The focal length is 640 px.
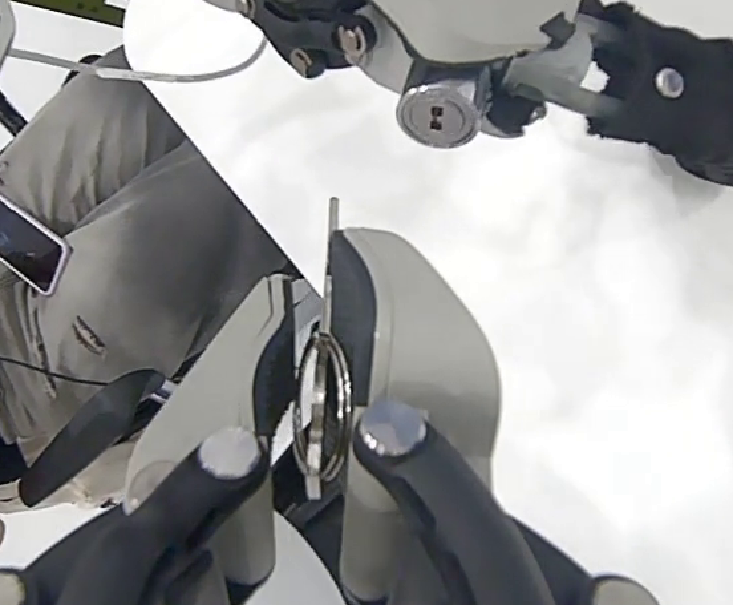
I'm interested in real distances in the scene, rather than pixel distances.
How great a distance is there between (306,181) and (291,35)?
13.19 inches

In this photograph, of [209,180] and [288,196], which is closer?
[288,196]

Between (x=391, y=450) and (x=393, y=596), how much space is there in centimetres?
2.2

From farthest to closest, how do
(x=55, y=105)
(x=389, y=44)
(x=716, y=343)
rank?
(x=55, y=105)
(x=716, y=343)
(x=389, y=44)

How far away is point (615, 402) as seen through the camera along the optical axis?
395mm

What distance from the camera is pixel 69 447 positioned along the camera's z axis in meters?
0.71

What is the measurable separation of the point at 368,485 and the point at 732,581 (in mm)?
378

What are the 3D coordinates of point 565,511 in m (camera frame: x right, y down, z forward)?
(0.126, 0.136, 0.420)

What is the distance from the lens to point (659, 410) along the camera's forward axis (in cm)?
38.2

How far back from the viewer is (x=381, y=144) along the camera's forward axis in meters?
0.46

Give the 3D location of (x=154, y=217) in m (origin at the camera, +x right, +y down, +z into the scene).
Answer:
(-0.248, -0.096, 0.713)

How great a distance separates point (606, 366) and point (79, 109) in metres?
0.68

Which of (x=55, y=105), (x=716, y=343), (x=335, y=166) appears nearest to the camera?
(x=716, y=343)

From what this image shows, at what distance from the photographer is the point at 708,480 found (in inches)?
14.62

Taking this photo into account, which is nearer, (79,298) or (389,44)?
(389,44)

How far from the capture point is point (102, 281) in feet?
2.40

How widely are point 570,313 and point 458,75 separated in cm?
29.4

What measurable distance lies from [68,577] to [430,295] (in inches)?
2.63

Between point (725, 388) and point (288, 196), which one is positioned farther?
point (288, 196)

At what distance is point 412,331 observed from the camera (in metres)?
0.10

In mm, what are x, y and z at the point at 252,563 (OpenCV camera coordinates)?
(-17, 37, 89)

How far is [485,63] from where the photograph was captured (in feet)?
0.44

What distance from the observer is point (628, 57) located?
5.80 inches
